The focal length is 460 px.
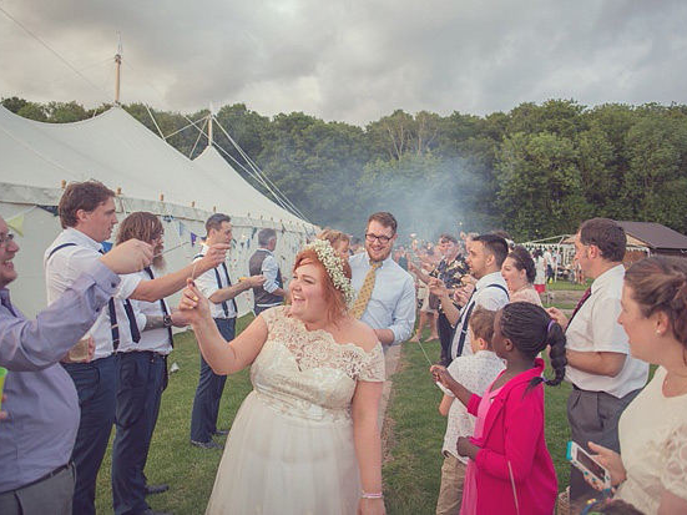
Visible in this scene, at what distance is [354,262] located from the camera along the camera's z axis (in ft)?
14.7

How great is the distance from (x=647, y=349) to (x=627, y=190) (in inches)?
1762

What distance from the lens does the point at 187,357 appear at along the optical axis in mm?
8667

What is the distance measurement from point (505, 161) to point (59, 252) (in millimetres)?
42221

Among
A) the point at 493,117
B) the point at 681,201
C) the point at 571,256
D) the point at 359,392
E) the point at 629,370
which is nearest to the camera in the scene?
the point at 359,392

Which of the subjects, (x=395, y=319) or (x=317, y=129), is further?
(x=317, y=129)

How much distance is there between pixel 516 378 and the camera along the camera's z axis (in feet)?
8.16

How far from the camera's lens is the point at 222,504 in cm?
237

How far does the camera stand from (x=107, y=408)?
3.26 metres

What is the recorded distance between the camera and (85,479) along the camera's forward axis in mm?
3237

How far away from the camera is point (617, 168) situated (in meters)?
40.7

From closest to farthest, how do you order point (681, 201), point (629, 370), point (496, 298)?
point (629, 370), point (496, 298), point (681, 201)

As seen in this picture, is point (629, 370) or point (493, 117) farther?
point (493, 117)

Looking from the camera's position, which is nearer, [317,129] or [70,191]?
[70,191]

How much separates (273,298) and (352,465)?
4.73 m

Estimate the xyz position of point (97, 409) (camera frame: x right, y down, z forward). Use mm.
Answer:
(-1662, 1031, 3202)

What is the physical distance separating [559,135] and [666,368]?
156ft

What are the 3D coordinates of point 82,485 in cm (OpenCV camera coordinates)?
(-177, 155, 322)

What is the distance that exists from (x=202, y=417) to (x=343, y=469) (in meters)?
3.21

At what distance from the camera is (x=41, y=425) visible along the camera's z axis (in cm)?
201

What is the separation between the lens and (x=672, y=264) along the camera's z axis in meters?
1.74

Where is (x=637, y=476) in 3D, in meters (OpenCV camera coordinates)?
(1.07, 0.80, 1.64)

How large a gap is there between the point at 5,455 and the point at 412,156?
4204 centimetres
